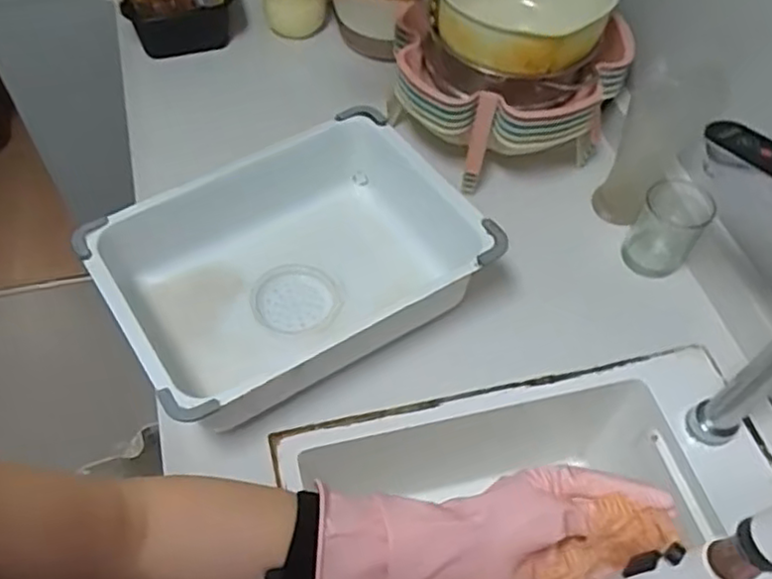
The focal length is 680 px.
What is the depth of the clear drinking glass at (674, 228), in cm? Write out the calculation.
Opposite edges: (693, 183), (635, 273)
True size ≈ 11.5 cm
Size in the image = sqrt((693 - 635)^2 + (273 - 183)^2) = 107 px
Depth = focal length * true size / size in the image = 680 * 11.5 / 107 = 73.1 cm
